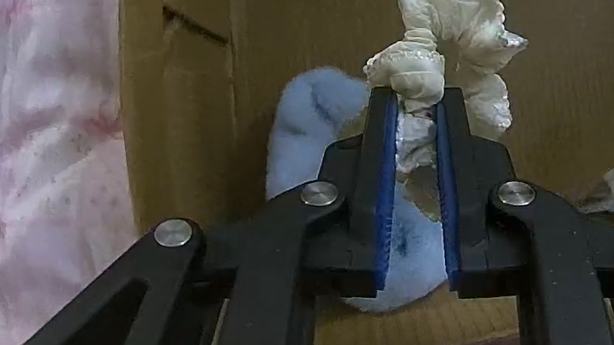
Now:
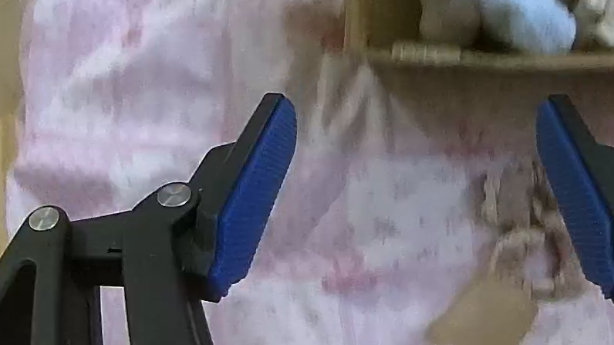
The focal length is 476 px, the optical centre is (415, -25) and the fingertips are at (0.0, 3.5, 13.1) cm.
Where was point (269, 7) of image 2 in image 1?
[122, 204]
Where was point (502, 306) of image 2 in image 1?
out of view
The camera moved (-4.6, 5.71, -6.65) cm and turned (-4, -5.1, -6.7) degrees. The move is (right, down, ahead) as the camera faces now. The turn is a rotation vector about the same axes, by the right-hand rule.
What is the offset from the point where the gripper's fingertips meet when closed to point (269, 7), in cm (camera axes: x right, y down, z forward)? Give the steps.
In image 1: (122, 204)
Lens distortion: too large to triangulate
Estimated depth ≈ 24.8 cm
Right of the camera ≈ -7.9 cm
Down from the camera ≈ 1.7 cm
Offset = (right, down, depth) − fingertips = (-7.9, 1.7, 24.8) − (0.0, 3.5, 13.1) = (-7.9, -1.8, 11.7) cm
Would the fingertips close on that exact spot? no
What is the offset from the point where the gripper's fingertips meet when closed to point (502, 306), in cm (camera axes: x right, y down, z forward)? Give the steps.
In image 1: out of view, so can't triangulate
Estimated depth ≈ 18.1 cm
Right of the camera ≈ 4.0 cm
Down from the camera ≈ 15.5 cm
Offset = (right, down, depth) − fingertips = (4.0, 15.5, 18.1) − (0.0, 3.5, 13.1) = (4.0, 12.0, 5.0) cm
Would the fingertips close on that exact spot? no
